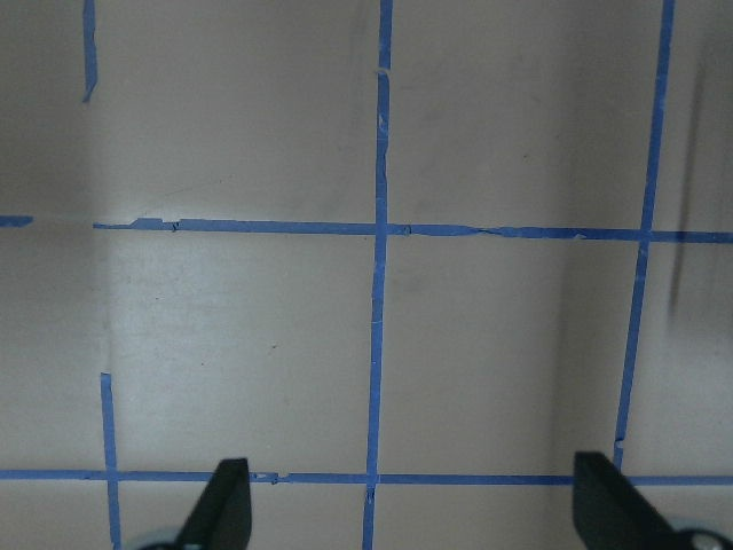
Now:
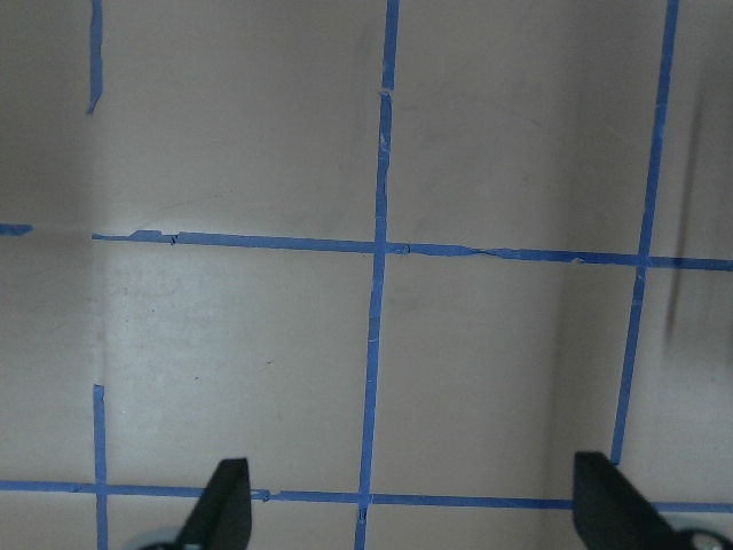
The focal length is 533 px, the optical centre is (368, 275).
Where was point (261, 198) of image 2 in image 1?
[261, 183]
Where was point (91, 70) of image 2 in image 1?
[85, 58]
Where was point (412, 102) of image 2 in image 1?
[410, 81]
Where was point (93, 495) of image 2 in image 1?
[104, 482]
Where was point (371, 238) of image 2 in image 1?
[372, 220]
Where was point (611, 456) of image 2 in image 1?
[615, 433]
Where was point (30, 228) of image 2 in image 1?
[31, 219]
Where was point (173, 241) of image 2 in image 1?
[174, 228]
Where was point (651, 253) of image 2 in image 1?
[653, 228]
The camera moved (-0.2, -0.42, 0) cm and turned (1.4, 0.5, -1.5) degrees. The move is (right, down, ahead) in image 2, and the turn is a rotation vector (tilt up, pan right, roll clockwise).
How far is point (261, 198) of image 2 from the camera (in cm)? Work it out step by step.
In image 1: (261, 183)
Lens distortion: small
Corrected for the turn = (261, 183) rotated by (-1.4, -0.5, 1.5) degrees = (259, 193)
Parallax in y = 193 − 198 = -5 px, too small to triangulate
Estimated depth ≈ 46.2 cm
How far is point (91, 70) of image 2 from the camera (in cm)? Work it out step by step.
In image 1: (85, 58)
Lens distortion: small
Corrected for the turn = (85, 58) rotated by (-1.4, -0.5, 1.5) degrees = (87, 65)
Parallax in y = 65 − 70 = -5 px, too small to triangulate
Estimated depth ≈ 44.3 cm
